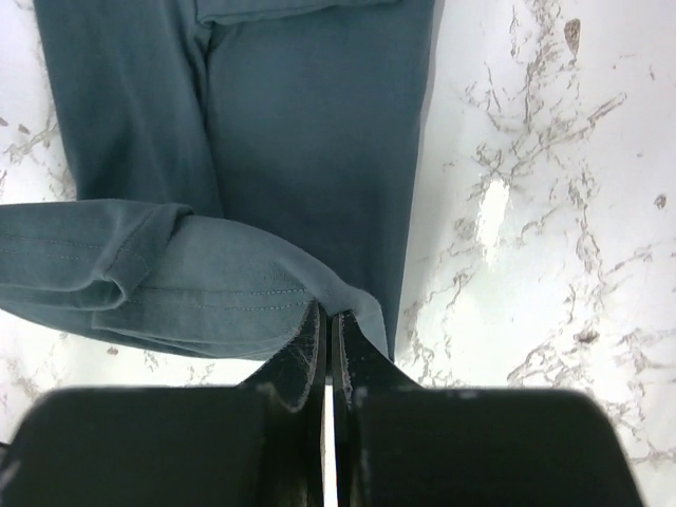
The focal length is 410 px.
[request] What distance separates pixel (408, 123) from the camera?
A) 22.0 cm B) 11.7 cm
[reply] A) 22.0 cm
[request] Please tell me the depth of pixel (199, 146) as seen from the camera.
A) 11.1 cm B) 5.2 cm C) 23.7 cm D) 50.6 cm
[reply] C) 23.7 cm
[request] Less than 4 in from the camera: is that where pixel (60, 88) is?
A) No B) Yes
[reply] A) No
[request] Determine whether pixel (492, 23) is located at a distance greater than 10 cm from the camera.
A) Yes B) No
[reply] A) Yes
